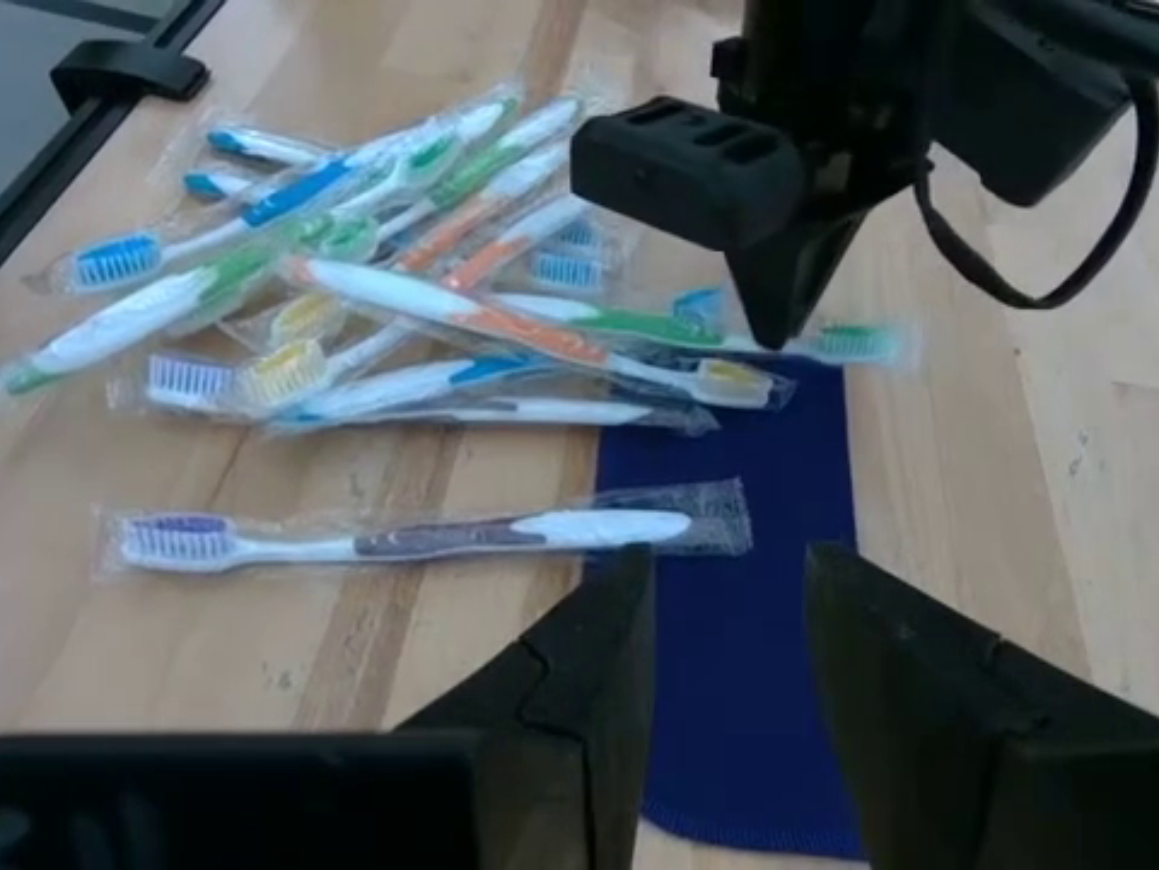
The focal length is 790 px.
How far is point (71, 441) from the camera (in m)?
0.256
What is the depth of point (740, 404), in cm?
30.5
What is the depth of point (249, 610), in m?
0.236
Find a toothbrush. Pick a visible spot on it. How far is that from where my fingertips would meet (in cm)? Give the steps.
Where the fingertips would meet: at (726, 572), depth: about 10.9 cm
Toothbrush: at (172, 542), depth: about 23.6 cm
Forward = object depth - fingertip depth = 23.6 - 10.9 = 12.7 cm
Right of the fingertips: about -15.6 cm
Down from the fingertips: about 1.3 cm
Distance = sqrt(forward^2 + right^2 + down^2) = sqrt(12.7^2 + (-15.6)^2 + 1.3^2) = 20.2 cm
